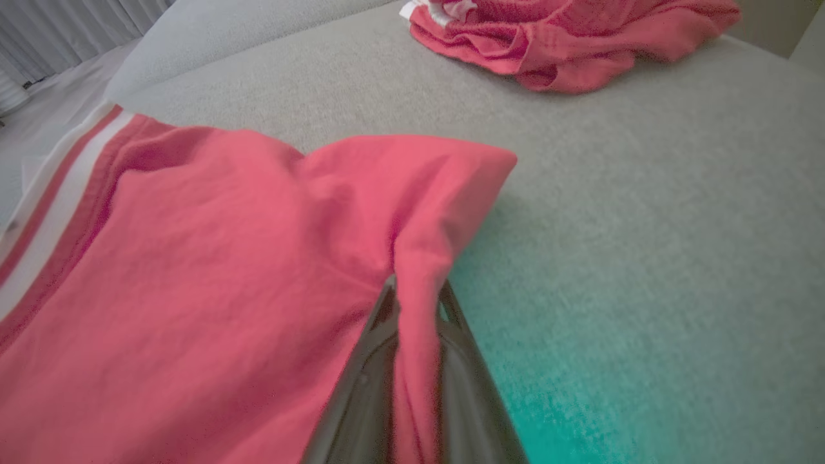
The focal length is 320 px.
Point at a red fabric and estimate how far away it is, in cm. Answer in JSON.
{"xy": [565, 44], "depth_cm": 16.8}
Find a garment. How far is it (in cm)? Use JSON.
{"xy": [173, 207], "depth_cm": 12.1}
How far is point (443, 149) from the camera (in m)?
0.109
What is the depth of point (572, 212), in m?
0.128
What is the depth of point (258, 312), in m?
0.096
